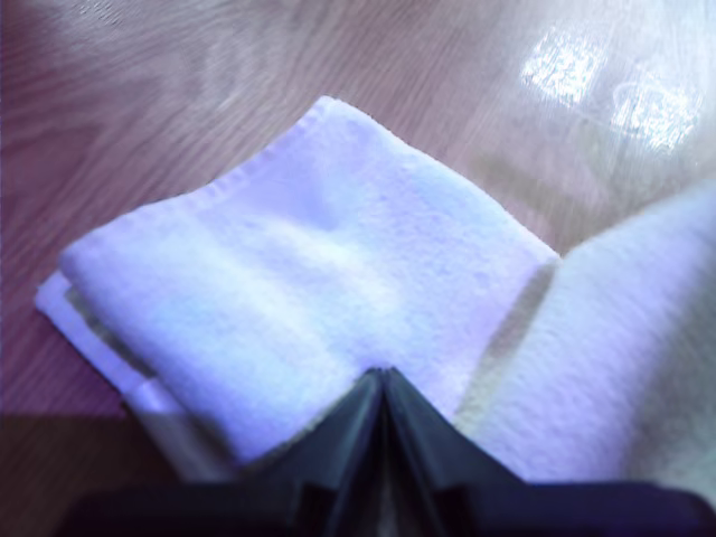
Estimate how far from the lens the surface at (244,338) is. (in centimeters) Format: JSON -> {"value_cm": 12.1}
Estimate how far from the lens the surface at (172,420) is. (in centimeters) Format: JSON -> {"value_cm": 11.6}
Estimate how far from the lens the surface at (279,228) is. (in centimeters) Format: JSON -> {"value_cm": 14.9}
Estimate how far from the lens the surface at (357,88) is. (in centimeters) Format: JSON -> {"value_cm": 22.4}
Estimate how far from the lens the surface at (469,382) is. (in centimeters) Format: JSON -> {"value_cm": 13.8}
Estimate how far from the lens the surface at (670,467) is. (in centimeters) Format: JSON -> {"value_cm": 13.8}
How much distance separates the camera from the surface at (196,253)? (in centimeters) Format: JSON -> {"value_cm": 13.3}
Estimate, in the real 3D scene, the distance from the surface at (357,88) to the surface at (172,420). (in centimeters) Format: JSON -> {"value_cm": 16.3}
